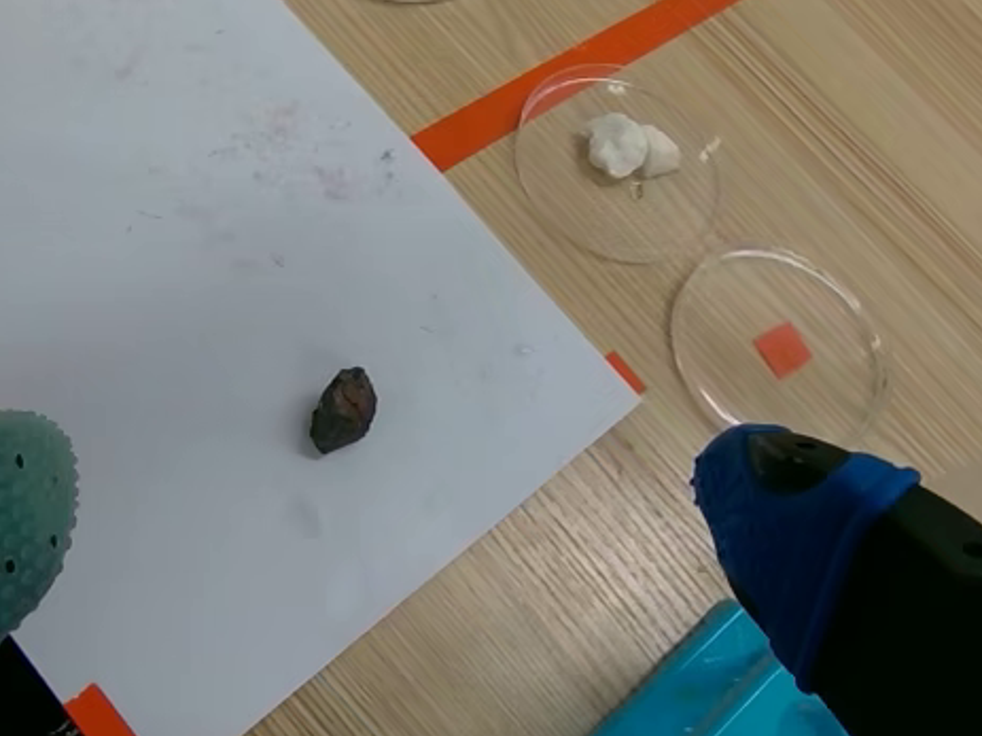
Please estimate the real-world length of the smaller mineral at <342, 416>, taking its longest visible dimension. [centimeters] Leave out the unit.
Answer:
2.8
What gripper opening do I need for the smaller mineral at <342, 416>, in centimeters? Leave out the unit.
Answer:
1.7
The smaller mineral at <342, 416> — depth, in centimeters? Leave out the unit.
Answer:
26.4
